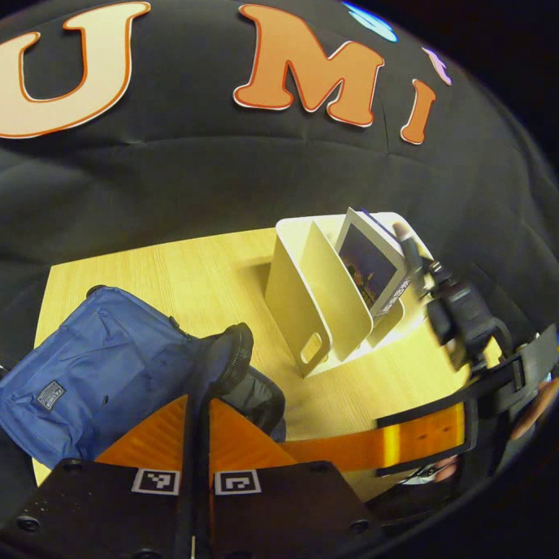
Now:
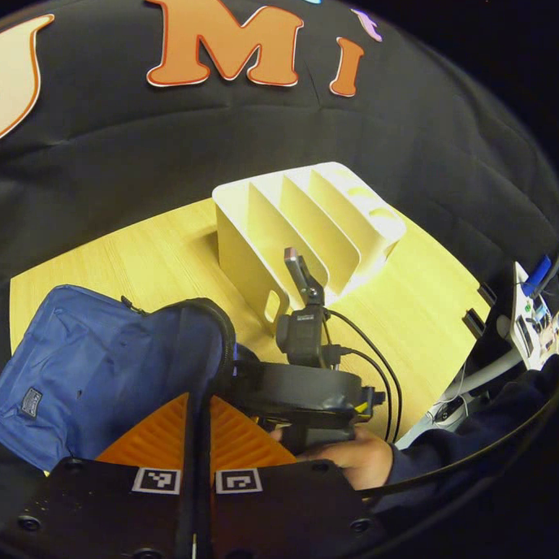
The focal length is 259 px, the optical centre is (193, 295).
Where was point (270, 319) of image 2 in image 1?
[305, 362]
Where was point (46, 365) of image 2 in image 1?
[76, 362]
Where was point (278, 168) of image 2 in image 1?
[339, 211]
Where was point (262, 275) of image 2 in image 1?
[308, 316]
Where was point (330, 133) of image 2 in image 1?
[392, 181]
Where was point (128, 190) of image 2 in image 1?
[191, 205]
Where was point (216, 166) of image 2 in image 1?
[279, 198]
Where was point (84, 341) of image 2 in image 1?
[124, 350]
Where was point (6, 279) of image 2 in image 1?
[47, 265]
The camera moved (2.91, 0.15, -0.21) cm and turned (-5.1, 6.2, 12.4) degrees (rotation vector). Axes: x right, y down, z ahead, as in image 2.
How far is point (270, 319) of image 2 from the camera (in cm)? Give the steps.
In image 1: (305, 362)
Lens distortion: too large to triangulate
Depth by eye ~ 42.8 cm
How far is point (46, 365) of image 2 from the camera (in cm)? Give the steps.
In image 1: (76, 362)
Lens distortion: too large to triangulate
Depth by eye ~ 32.5 cm
